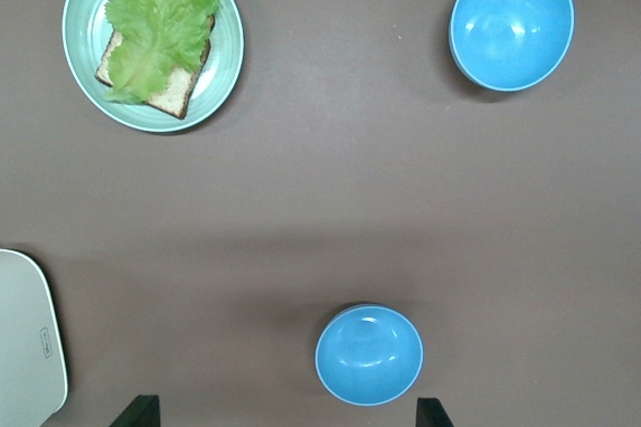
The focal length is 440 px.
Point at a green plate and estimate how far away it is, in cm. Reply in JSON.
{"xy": [86, 28], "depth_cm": 48.2}
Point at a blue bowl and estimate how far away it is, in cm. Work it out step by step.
Location: (511, 19)
Edges: (450, 30), (573, 30)
Size in pixels = 573 - 450 = 123 px
Physical size ≈ 13.0 cm
Distance = focal length * physical size / size in pixels = 440 * 13.0 / 123 = 46.5 cm
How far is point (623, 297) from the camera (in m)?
0.583
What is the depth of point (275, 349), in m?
0.584
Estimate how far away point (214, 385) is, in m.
0.593
